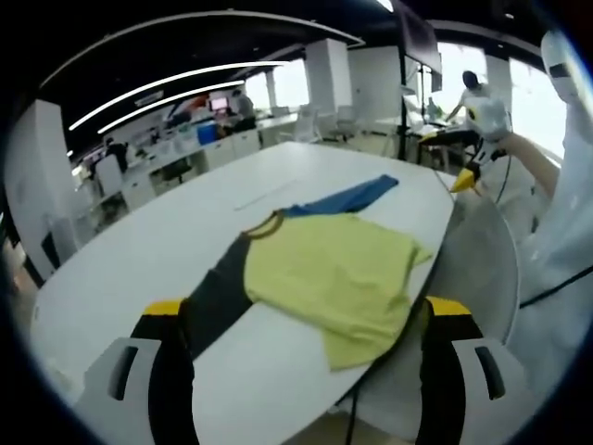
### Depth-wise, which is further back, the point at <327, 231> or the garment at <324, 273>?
The point at <327, 231>.

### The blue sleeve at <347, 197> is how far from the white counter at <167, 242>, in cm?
About 60.4cm.

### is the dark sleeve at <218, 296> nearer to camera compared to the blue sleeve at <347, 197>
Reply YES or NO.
YES.

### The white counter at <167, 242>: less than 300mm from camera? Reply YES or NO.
NO.

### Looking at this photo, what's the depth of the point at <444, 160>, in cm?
About 174.1cm.

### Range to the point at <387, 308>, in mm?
About 285mm.

